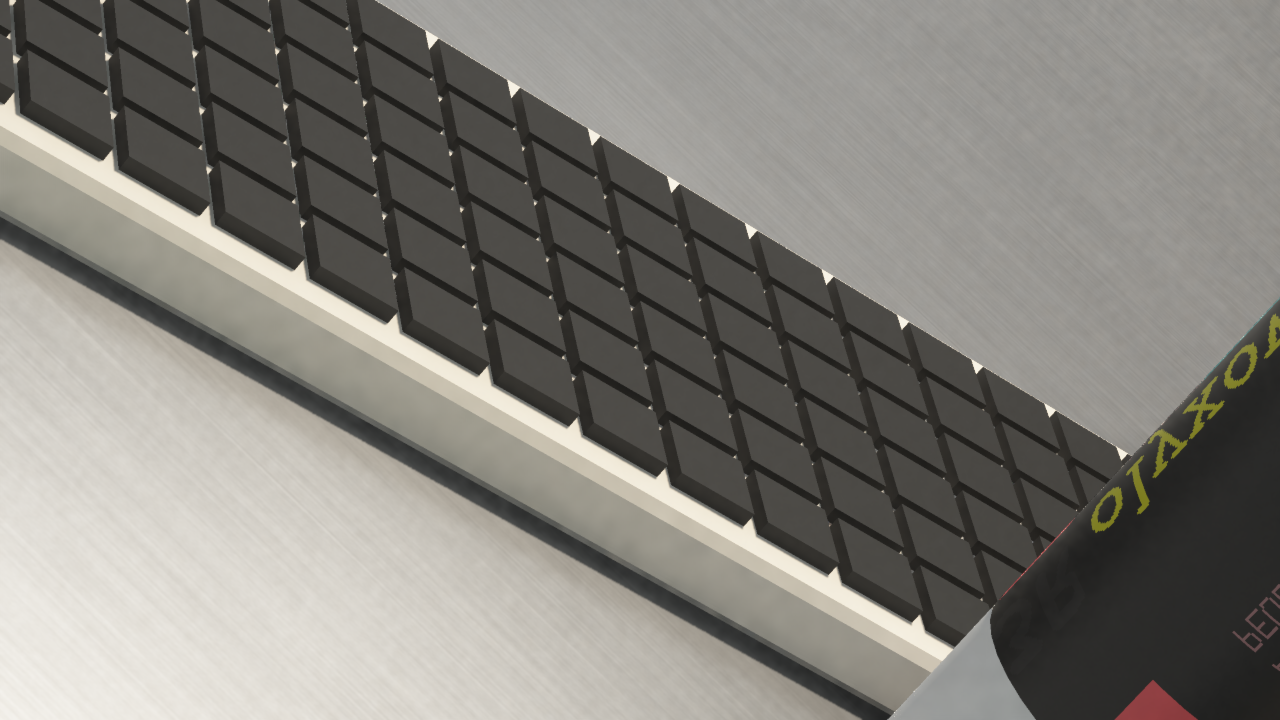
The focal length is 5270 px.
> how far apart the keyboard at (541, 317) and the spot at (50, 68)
That's roughly 10.3 centimeters.
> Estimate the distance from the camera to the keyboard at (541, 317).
I'd say 90.5 centimeters.
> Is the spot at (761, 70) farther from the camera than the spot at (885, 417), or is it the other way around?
That would be the spot at (761, 70).
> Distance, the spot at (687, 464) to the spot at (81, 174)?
12.4 centimeters
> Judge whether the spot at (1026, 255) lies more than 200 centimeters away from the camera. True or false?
False.
